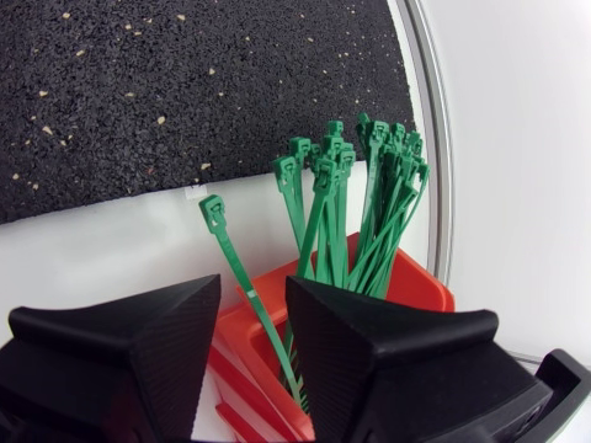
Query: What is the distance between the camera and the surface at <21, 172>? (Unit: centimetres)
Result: 8.5 cm
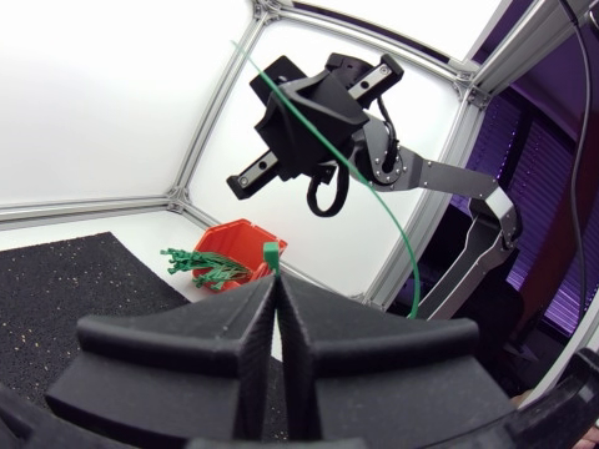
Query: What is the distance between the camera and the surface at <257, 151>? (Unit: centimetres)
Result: 84.3 cm
